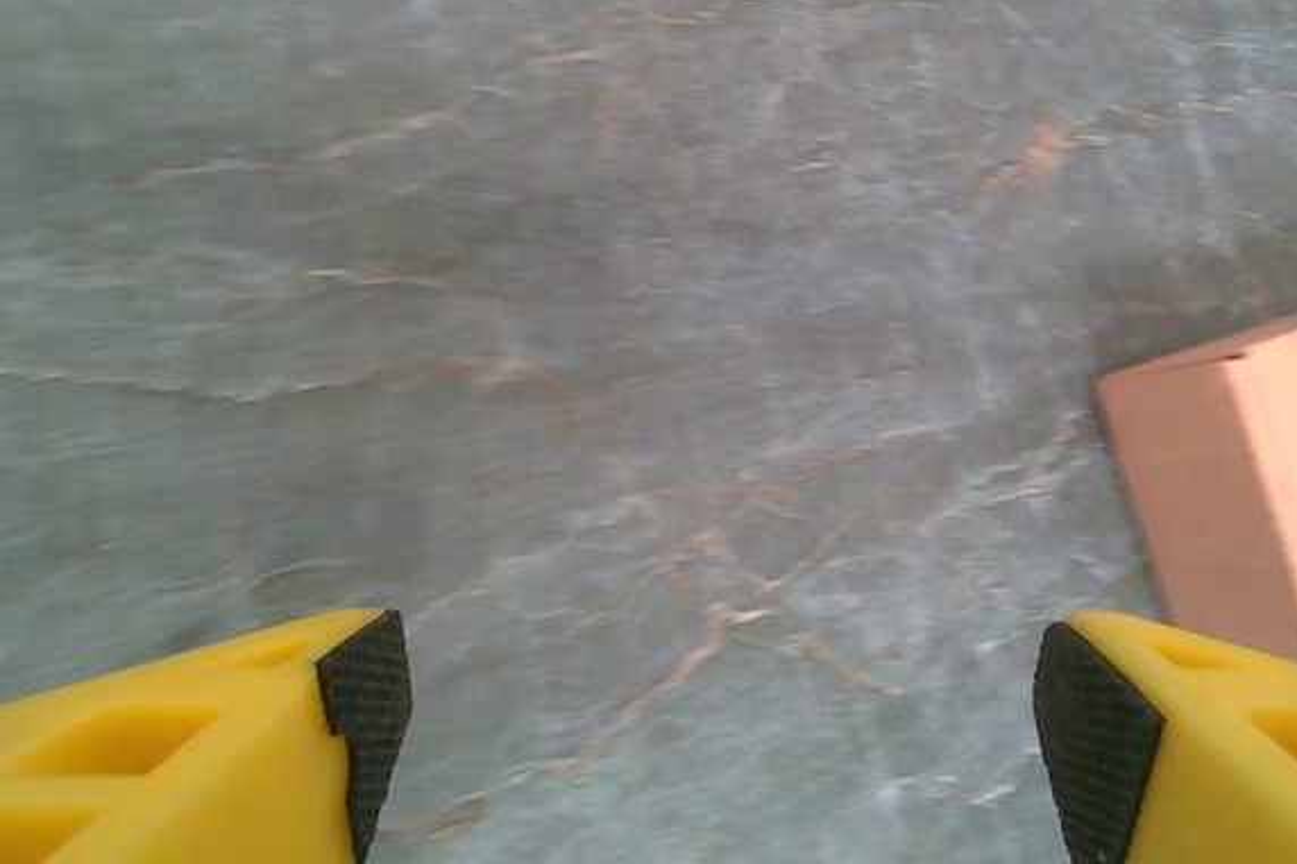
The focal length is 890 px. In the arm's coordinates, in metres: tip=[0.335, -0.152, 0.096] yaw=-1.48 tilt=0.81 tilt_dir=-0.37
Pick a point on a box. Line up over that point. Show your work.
Box: at (1282, 450)
Going straight down, the gripper lands at: (544, 608)
Error right in the image ~ 0.152 m
Error up in the image ~ 0.030 m
Image right, in the arm's axes = (cos(yaw), sin(yaw)) = (cos(-1.48), sin(-1.48)) = (0.091, -0.996)
Image up, in the arm's axes = (-sin(yaw), cos(yaw)) = (0.996, 0.091)
Move = error right * image right + error up * image up = 0.152 * (0.091, -0.996) + 0.030 * (0.996, 0.091) = (0.044, -0.149) m
Target = tip + move = (0.335, -0.152) + (0.044, -0.149) = (0.379, -0.301) m
Distance to move = sqrt(0.044**2 + (-0.149)**2) = 0.155 m
Lined up already (within 0.02 m)? 0.155 >= 0.02, so no
